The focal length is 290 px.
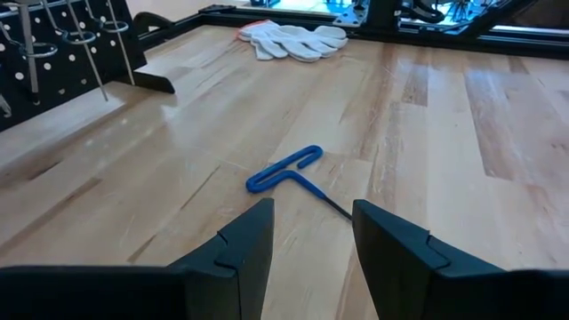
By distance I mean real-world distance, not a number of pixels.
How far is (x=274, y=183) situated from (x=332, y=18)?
0.459 metres

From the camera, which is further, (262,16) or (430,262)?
(262,16)

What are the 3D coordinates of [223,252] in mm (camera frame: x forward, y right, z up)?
(66, -15, -20)

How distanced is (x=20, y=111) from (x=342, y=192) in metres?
0.301

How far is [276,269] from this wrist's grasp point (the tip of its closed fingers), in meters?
0.083

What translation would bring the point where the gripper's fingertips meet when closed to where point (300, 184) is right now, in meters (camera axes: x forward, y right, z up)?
(0.123, 0.001, 0.002)

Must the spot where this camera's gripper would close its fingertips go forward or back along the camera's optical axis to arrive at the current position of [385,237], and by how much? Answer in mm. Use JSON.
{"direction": "back", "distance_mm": 33}

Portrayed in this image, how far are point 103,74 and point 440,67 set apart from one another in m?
0.447

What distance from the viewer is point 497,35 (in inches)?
18.53

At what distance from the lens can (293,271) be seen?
17.5 centimetres

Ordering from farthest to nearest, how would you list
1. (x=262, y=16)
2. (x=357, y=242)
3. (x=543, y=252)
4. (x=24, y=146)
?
1. (x=262, y=16)
2. (x=24, y=146)
3. (x=543, y=252)
4. (x=357, y=242)

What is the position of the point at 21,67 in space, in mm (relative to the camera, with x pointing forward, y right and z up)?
(255, -237, 85)

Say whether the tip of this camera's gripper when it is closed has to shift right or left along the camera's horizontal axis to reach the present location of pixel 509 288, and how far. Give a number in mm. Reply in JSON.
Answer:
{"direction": "right", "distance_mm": 21}

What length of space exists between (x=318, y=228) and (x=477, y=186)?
0.138 meters

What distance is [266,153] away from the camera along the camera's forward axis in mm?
266

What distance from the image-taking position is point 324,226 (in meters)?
0.201

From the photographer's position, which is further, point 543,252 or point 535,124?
point 535,124

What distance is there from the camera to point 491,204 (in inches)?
8.44

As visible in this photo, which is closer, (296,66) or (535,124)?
(535,124)

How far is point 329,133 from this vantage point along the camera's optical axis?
289 millimetres

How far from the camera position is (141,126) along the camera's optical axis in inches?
11.96

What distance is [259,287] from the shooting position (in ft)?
0.263

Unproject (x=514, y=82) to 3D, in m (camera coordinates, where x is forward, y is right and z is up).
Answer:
(0.379, 0.302, 0.107)

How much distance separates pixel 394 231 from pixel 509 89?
15.72 inches

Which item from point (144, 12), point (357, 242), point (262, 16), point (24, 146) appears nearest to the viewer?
point (357, 242)

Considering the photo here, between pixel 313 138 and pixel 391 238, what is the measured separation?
0.214 m

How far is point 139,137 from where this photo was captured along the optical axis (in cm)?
28.8
